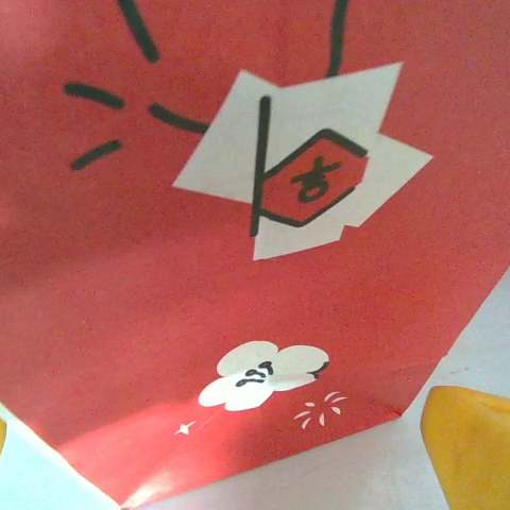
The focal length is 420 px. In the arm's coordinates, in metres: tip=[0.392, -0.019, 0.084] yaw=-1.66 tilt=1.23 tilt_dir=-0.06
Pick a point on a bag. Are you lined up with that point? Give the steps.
Bag: at (183, 266)
Where the gripper would land if lowered vertically: (211, 409)
Offset right in the picture ≈ 0.001 m
Offset up in the picture ≈ 0.002 m
Picture right, in the arm's axes = (cos(yaw), sin(yaw)) = (cos(-1.66), sin(-1.66)) = (-0.089, -0.996)
Picture up, in the arm's axes = (-sin(yaw), cos(yaw)) = (0.996, -0.089)
Move = offset right × picture right + offset up × picture up = 0.001 × (-0.089, -0.996) + 0.002 × (0.996, -0.089) = (0.002, -0.001) m
Target = tip + move = (0.392, -0.019) + (0.002, -0.001) = (0.394, -0.020) m
Distance to move = √(0.002² + (-0.001)²) = 0.002 m
Lined up (within 0.02 m)? 0.002 < 0.02, so yes
